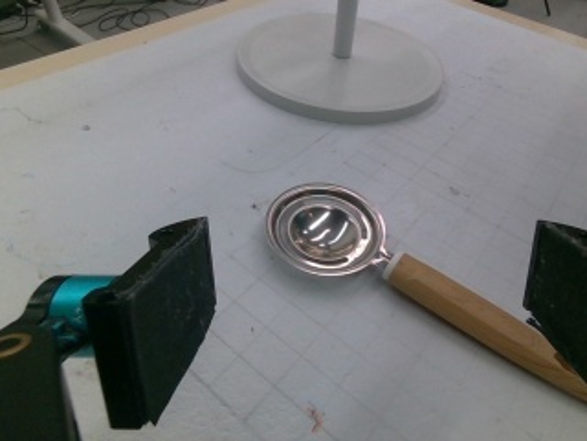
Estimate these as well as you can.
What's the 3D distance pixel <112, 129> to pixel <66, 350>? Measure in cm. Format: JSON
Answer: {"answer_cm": 28.1}
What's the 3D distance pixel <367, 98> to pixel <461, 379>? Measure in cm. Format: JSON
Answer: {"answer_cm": 24.4}
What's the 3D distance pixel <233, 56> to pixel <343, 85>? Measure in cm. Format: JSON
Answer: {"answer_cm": 12.3}
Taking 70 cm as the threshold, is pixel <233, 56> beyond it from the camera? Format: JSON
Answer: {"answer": false}
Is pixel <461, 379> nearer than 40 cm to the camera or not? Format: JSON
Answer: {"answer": true}
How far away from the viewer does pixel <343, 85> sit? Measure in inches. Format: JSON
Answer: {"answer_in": 14.2}
